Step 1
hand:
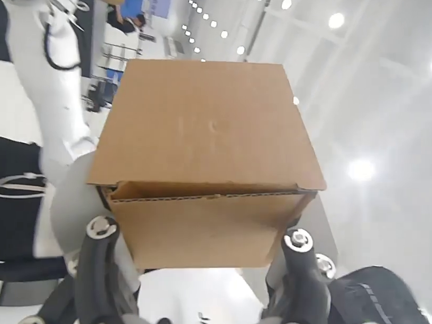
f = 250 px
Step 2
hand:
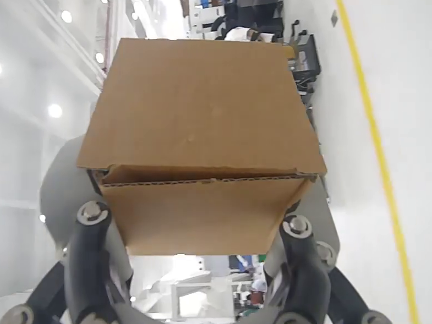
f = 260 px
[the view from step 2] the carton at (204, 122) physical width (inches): 3.3
